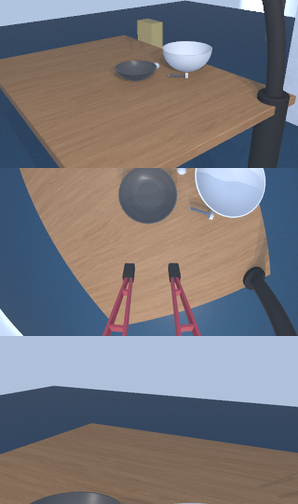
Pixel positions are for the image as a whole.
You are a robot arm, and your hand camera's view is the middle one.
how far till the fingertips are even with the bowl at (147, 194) about 30.9cm
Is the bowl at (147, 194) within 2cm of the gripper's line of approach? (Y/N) N
